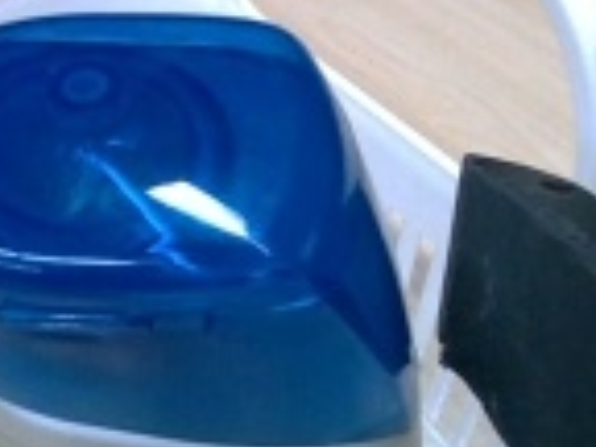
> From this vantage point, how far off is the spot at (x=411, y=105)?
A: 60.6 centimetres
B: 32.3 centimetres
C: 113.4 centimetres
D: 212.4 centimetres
B
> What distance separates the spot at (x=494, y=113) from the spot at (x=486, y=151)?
1.8 centimetres
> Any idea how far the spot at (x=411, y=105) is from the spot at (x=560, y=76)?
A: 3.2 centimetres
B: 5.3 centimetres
B
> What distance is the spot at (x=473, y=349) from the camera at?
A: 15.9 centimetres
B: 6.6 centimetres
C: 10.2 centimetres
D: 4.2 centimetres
C
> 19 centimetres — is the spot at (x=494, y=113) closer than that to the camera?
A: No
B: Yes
A
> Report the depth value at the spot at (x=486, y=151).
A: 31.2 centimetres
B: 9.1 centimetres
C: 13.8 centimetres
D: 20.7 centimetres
A
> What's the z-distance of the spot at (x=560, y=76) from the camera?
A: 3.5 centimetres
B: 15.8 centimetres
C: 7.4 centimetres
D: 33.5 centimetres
D
